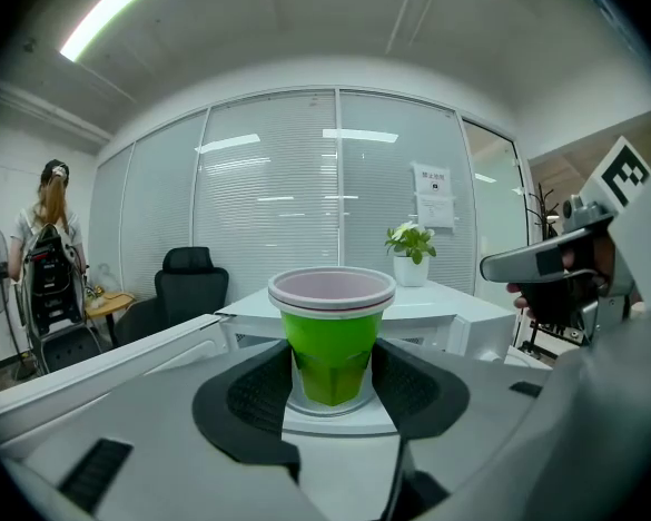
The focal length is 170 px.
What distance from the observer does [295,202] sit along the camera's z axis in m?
1.085

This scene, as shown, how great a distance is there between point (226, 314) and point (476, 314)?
36.3cm

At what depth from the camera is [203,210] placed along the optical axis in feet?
3.564

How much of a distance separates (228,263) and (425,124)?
1920mm

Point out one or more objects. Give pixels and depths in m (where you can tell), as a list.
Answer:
- office chair [191,283]: 0.955 m
- green cup [332,338]: 0.078 m
- person [51,207]

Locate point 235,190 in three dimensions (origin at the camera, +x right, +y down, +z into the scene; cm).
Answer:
(-65.0, -49.8, 107.8)

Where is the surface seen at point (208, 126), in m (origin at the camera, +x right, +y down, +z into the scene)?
(-1.008, -1.143, 1.035)

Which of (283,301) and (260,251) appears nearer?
(283,301)

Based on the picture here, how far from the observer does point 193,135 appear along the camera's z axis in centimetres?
103.6

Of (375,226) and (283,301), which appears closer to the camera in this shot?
(283,301)

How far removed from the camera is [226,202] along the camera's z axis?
1.083 meters

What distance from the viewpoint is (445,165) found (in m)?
1.061

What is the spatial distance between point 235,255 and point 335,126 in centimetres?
119.4

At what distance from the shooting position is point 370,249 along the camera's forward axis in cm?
110.3

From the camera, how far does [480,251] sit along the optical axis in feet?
3.605

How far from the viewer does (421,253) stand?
0.318 m

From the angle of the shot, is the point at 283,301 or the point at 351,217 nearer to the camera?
the point at 283,301

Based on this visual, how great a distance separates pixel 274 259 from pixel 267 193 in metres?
0.464
